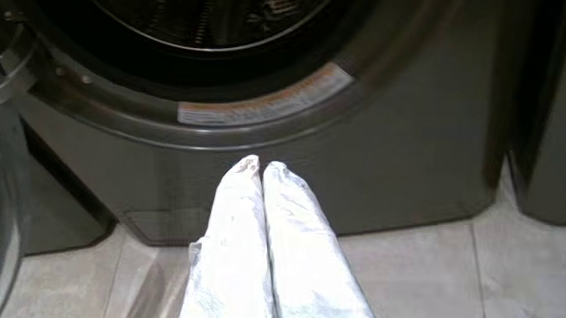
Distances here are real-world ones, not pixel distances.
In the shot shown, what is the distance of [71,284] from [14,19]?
592mm

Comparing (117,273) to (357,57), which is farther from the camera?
(117,273)

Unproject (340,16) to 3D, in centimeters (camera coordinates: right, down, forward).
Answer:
(6.0, -15.7, 59.4)

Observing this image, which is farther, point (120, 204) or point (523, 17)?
point (120, 204)

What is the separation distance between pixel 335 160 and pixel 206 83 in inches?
8.27

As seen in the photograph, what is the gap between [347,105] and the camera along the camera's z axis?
0.66 meters

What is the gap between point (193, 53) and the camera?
0.72m

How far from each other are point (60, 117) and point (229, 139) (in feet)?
0.77

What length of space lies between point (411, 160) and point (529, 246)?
264 millimetres

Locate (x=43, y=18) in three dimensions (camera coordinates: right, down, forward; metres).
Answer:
(-0.285, -0.169, 0.587)

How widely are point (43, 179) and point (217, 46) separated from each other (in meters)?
0.40

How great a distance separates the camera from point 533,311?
2.537ft

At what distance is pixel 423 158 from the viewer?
73.4cm

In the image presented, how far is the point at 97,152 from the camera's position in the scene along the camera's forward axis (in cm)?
73.0

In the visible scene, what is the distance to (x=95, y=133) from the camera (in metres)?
0.69

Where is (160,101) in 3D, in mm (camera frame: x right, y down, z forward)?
(-169, -78, 687)

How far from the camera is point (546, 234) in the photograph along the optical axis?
0.84m

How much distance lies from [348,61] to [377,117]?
8.1cm

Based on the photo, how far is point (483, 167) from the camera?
764 mm

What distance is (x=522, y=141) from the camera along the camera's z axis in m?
0.80

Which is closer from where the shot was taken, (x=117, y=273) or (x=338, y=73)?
(x=338, y=73)
